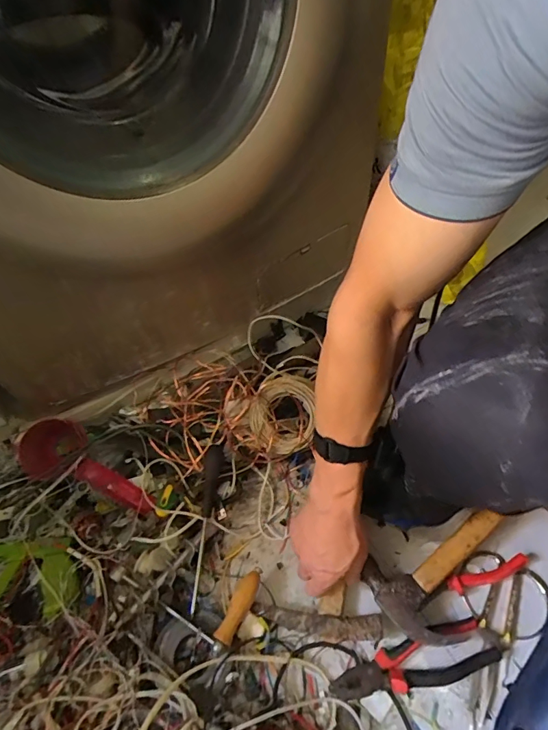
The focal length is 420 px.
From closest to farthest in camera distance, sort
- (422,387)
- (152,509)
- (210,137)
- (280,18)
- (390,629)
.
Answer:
1. (422,387)
2. (280,18)
3. (210,137)
4. (390,629)
5. (152,509)

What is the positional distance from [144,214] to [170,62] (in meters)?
0.510

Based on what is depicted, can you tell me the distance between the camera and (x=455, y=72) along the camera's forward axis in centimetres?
21.0

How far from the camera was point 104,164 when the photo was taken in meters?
0.462

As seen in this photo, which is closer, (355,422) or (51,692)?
(355,422)

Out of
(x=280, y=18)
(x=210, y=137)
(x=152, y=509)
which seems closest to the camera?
(x=280, y=18)

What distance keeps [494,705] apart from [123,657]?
43.9 cm

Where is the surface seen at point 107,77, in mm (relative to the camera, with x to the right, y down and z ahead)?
(-281, -485, 704)

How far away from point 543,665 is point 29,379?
72.6 centimetres

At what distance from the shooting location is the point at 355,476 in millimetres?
447

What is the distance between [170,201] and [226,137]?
0.094 metres

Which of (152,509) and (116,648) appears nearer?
(116,648)

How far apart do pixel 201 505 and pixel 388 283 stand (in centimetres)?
43.5

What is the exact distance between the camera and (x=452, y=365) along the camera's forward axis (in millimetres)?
218

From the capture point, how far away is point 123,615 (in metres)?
0.528

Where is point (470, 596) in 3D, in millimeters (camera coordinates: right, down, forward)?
(250, 295, 540)

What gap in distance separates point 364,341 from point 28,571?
1.836ft

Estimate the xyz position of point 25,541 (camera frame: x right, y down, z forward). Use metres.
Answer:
(-0.355, 0.252, 0.604)

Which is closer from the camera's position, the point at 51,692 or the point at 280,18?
the point at 280,18

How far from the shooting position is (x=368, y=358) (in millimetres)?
382

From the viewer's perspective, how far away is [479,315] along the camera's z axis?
0.761ft

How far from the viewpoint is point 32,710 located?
49.1cm

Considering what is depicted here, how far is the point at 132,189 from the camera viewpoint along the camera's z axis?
1.459 feet
